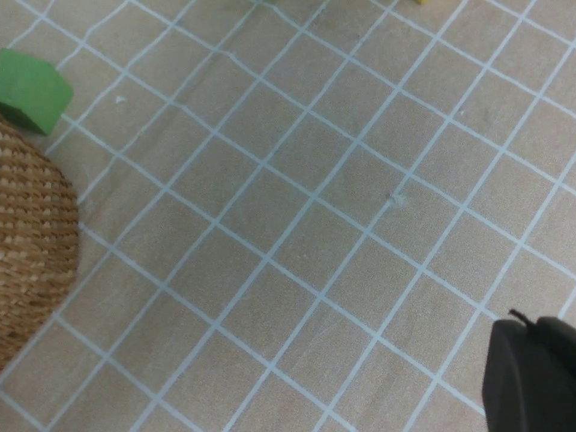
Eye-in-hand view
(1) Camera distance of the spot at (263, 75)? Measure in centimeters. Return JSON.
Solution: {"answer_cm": 36.8}
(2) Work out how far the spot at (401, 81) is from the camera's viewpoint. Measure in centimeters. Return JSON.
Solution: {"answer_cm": 36.1}
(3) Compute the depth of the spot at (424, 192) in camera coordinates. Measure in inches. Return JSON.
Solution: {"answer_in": 13.1}
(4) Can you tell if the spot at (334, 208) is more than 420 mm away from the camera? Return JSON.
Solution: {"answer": false}
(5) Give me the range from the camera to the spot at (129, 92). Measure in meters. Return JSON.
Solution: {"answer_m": 0.370}
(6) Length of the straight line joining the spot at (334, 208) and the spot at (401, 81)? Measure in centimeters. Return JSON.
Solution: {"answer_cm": 10.1}
